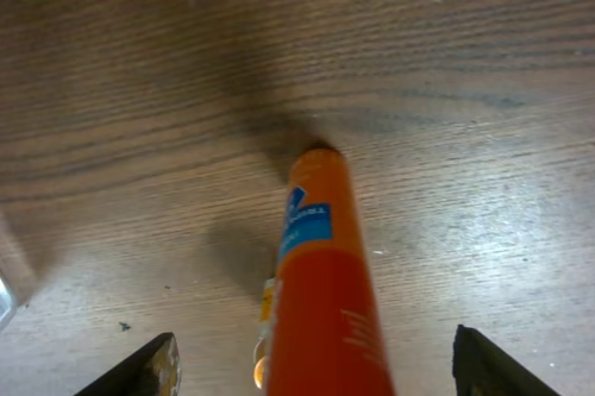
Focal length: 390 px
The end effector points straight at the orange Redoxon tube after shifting 0cm to the right and 2cm up.
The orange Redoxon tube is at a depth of 9cm.
